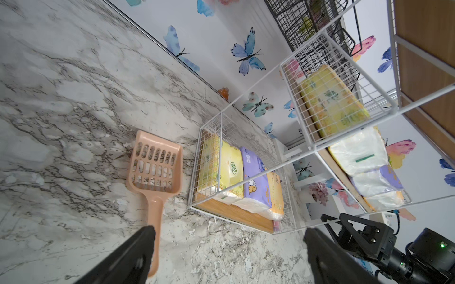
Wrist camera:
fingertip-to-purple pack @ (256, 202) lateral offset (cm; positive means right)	6.1
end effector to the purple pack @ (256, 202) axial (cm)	20.3
